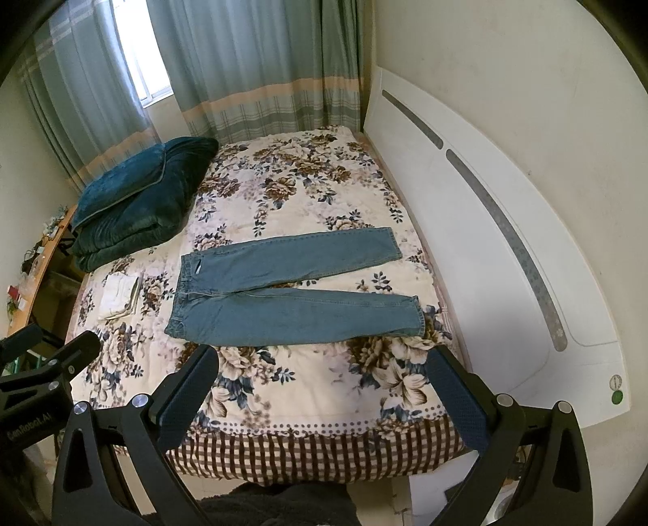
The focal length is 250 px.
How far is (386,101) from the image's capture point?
2.456 feet

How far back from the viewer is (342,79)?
844mm

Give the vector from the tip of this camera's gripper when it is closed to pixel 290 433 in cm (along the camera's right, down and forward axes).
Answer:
(-6.4, 26.0, 26.5)

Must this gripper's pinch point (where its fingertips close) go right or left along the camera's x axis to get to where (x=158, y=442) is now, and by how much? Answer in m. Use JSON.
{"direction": "left", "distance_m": 0.054}

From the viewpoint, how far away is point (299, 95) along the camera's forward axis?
92.8 centimetres

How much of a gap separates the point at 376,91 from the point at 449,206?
667mm

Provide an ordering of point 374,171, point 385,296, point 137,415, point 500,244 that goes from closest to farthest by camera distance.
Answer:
point 137,415, point 500,244, point 385,296, point 374,171

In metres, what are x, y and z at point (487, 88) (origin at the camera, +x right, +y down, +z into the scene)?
(0.323, -0.366, 0.312)

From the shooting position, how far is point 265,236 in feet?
2.183

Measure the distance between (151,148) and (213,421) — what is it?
985 mm

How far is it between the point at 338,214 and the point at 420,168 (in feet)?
0.889

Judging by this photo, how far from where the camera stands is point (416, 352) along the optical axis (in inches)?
18.27

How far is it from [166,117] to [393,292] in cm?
131.8

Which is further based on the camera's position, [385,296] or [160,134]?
[160,134]

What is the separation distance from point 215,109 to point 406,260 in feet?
3.428

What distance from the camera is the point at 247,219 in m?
0.710

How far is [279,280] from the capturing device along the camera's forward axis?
584mm

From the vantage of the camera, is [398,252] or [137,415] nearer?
[137,415]

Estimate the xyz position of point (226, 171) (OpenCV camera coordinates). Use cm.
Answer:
(-37.4, -39.2, 86.2)

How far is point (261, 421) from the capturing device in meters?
0.411

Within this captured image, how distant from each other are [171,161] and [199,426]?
0.865m

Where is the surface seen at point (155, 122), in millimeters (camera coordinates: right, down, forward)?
(-868, -777, 906)

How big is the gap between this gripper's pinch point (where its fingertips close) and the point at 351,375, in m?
0.364

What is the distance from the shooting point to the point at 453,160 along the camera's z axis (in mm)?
478

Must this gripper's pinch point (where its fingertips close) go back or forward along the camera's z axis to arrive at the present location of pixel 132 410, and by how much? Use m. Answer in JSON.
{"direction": "back", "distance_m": 0.070}

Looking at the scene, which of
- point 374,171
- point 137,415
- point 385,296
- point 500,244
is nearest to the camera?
point 137,415

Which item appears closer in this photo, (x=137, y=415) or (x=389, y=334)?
(x=137, y=415)
